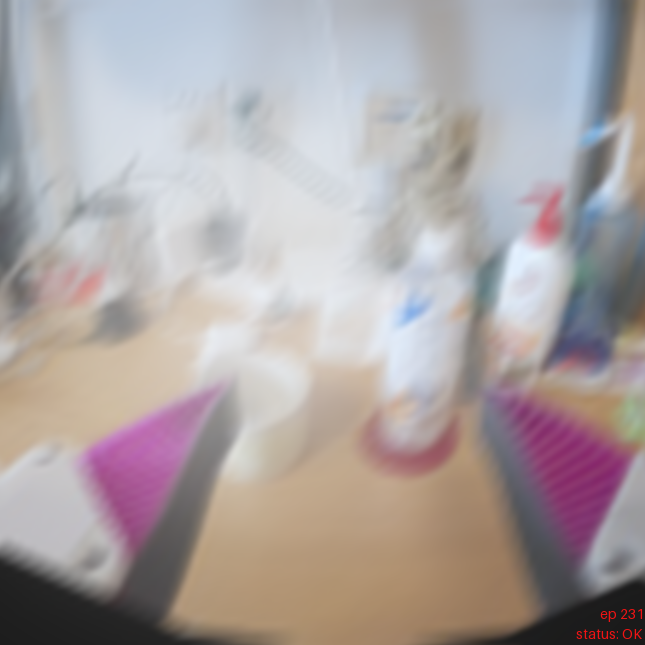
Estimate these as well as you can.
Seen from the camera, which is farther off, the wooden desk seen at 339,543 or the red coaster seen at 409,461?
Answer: red coaster
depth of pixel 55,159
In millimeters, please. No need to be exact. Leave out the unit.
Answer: 657
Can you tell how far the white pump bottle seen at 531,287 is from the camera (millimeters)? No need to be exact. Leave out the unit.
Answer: 486
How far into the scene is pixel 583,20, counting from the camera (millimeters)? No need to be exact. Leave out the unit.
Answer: 521
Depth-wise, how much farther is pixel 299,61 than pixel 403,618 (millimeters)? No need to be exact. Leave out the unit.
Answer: 251
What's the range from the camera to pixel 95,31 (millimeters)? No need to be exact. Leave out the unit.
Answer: 546
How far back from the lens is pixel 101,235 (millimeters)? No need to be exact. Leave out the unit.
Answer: 565
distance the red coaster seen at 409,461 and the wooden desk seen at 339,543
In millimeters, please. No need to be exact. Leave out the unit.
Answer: 103
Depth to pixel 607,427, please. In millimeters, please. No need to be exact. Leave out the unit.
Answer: 452
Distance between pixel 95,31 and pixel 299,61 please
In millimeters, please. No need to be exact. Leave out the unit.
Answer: 286
